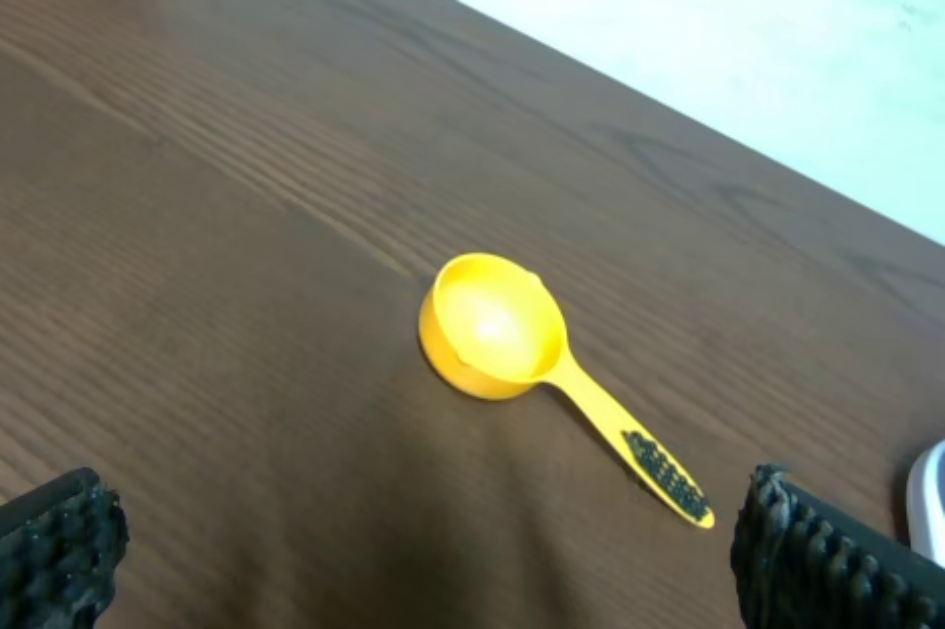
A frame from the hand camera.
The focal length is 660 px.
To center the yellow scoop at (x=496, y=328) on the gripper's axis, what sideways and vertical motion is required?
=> Right by 1.1 inches, down by 3.1 inches
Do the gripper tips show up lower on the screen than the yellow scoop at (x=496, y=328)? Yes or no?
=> Yes
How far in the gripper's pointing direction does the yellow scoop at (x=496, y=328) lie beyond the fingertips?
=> 7.5 inches
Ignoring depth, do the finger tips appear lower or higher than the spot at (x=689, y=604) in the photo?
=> Higher
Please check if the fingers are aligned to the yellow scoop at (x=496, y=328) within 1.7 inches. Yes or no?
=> No
